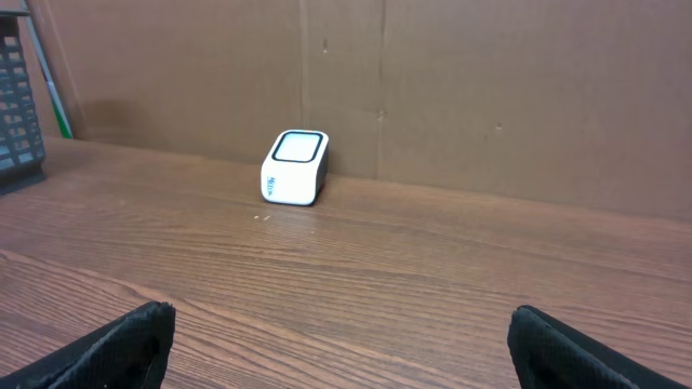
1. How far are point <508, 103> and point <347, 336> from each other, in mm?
Close to 424 mm.
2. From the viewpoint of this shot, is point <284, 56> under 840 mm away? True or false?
true
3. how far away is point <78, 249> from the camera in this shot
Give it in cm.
The depth is 44.5 cm.
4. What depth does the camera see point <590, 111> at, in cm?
50.2 cm.
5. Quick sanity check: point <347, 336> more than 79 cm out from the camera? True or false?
false
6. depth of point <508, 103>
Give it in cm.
Maybe 53.4 cm.
